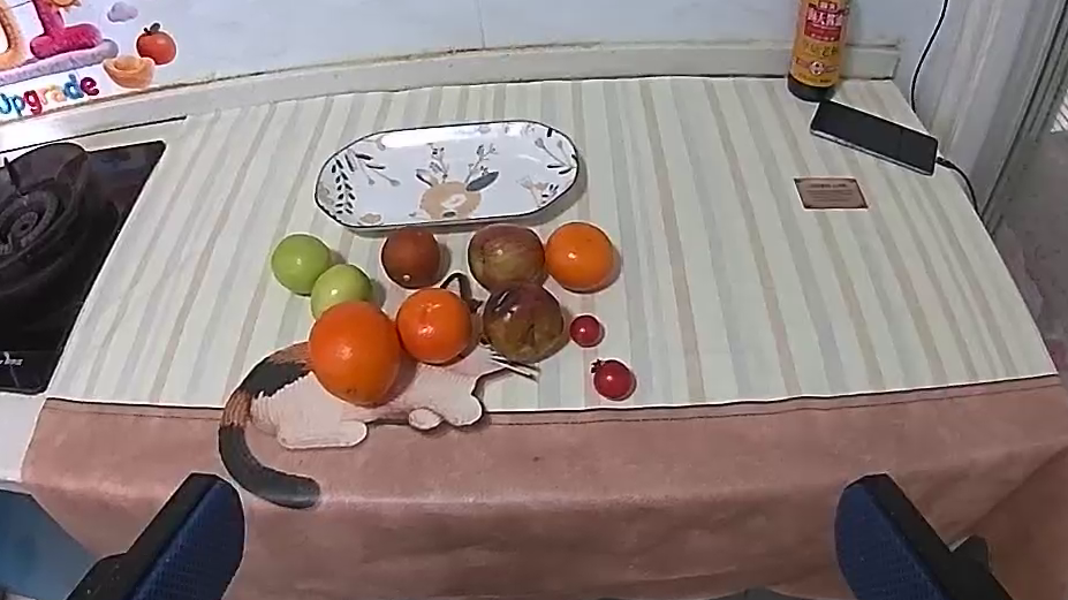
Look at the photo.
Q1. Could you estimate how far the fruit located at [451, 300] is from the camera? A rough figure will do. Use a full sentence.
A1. From where the picture was taken, the fruit located at [451, 300] is about 60 centimetres away.

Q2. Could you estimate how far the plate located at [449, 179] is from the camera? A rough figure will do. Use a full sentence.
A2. From where the picture was taken, the plate located at [449, 179] is about 76 centimetres away.

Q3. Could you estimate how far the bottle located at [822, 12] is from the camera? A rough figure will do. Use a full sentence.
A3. From where the picture was taken, the bottle located at [822, 12] is about 74 centimetres away.

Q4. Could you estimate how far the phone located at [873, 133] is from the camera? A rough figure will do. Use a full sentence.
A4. From where the picture was taken, the phone located at [873, 133] is about 78 centimetres away.

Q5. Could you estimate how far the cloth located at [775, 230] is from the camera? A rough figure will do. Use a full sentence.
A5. From where the picture was taken, the cloth located at [775, 230] is about 69 centimetres away.

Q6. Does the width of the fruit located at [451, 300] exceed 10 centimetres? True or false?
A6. False

